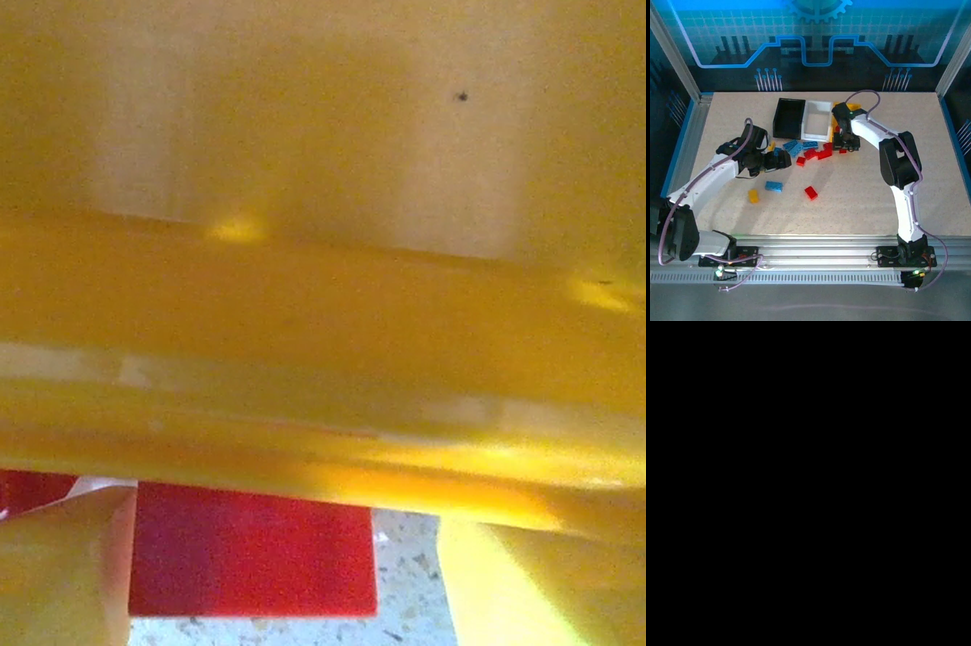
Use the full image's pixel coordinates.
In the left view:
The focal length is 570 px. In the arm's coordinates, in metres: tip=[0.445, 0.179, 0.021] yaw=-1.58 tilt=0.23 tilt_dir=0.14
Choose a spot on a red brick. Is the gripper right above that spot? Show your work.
Red brick: pixel (251, 547)
Spot straight below the gripper: (289, 514)
Offset right in the image: about -0.005 m
Offset up in the image: about 0.001 m
Image right, in the arm's axes = (cos(yaw), sin(yaw)) = (cos(-1.58), sin(-1.58)) = (-0.009, -1.000)
Image up, in the arm's axes = (-sin(yaw), cos(yaw)) = (1.000, -0.009)
Move = offset right * image right + offset up * image up = -0.005 * (-0.009, -1.000) + 0.001 * (1.000, -0.009) = (0.001, 0.005) m
Target = tip + move = (0.445, 0.179) + (0.001, 0.005) = (0.446, 0.184) m
Distance to move = sqrt(0.001^2 + 0.005^2) = 0.005 m
Lined up (within 0.02 m)? 0.005 < 0.02, so yes
